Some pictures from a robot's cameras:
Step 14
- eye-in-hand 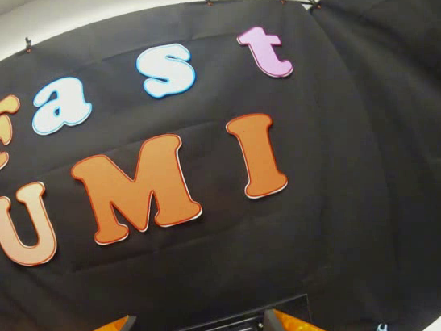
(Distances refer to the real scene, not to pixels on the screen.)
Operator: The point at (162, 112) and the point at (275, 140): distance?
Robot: Approx. 40.6cm.
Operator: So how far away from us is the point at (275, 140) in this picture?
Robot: Approx. 91.7cm.
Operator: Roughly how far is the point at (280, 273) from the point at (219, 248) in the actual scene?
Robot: Approx. 25.4cm.
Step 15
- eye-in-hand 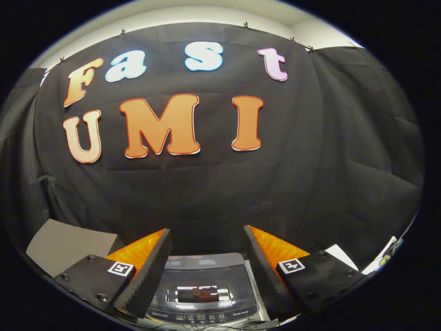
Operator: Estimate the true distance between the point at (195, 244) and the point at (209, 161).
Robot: Approx. 64.8cm.
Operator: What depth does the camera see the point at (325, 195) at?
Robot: Approx. 89.4cm.
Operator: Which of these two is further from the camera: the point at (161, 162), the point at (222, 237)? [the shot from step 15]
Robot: The point at (222, 237).
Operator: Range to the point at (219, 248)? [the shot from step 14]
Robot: Approx. 80.3cm.
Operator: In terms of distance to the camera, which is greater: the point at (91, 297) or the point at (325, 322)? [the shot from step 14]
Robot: The point at (325, 322).
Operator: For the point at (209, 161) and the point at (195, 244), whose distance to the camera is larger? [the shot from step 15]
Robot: The point at (195, 244).
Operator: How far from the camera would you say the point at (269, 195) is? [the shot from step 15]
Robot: Approx. 85.4cm.
